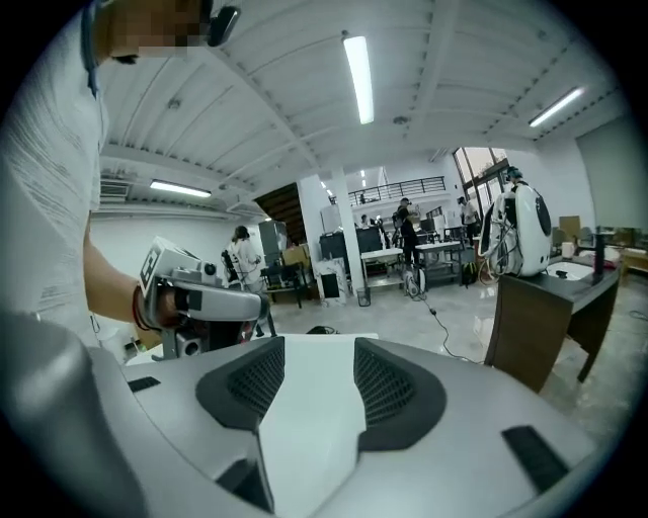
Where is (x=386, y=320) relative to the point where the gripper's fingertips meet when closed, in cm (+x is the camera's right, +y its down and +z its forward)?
(89.2, 70.1, 173.4)

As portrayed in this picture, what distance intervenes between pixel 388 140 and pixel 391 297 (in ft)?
10.009

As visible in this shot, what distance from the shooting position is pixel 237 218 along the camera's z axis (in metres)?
4.420

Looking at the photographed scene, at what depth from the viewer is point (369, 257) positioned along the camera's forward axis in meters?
2.568

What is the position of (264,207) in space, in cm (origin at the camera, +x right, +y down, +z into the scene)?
(-161.4, -164.5, 425.2)

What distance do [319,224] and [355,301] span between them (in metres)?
2.369

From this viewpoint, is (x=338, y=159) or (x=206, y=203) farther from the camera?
(x=206, y=203)

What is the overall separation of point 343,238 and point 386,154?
1947mm

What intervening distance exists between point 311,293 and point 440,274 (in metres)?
2.682

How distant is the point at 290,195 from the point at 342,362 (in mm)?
4073

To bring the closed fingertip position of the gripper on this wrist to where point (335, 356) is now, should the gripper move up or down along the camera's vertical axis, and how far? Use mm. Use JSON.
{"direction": "down", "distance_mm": 420}

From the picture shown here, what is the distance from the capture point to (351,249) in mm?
3035

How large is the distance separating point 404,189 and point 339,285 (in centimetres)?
393.0

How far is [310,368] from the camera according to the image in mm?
731

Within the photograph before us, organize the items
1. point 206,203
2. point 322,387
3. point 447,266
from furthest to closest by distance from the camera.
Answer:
point 206,203 → point 447,266 → point 322,387

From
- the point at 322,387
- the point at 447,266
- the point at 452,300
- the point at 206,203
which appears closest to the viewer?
the point at 322,387

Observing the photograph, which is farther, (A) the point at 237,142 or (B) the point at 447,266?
(B) the point at 447,266

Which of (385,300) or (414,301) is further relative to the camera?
(385,300)

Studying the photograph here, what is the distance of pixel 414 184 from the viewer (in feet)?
13.418

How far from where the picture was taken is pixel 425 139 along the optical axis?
7.006 feet

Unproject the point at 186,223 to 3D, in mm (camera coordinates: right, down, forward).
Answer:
(-3326, -1009, 3064)

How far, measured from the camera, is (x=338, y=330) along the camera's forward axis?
1.866m

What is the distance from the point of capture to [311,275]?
141.80 inches

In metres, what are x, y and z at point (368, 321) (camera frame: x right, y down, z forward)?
(0.666, 0.792, 1.941)

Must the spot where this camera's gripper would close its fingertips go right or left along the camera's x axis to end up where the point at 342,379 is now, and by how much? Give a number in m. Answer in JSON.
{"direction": "right", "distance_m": 0.129}

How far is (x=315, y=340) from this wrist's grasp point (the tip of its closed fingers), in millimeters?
751

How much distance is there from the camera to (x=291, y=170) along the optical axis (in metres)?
2.990
